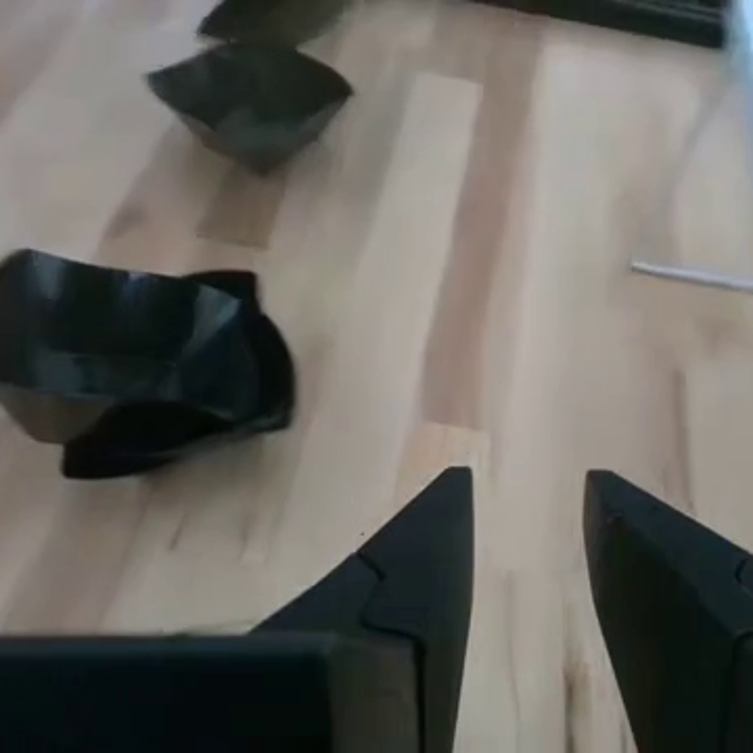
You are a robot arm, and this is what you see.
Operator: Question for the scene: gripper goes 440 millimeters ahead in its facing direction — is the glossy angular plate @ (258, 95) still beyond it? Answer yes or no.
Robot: No
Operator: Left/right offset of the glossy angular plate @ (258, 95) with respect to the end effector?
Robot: I'd say 12.7 centimeters to the left.
